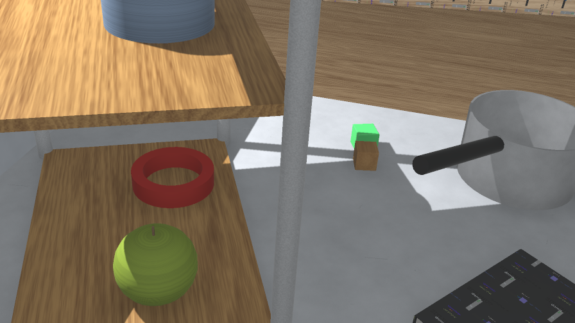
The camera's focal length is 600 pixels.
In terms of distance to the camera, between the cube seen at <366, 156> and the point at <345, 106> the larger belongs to the point at <345, 106>.
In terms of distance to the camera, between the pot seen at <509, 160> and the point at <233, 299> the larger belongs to the pot seen at <509, 160>.
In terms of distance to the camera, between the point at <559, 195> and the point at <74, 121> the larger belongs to the point at <559, 195>.
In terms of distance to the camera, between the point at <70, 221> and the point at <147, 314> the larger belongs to the point at <70, 221>.
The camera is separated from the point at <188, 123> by 935 mm.
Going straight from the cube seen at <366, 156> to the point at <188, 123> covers 288 mm.
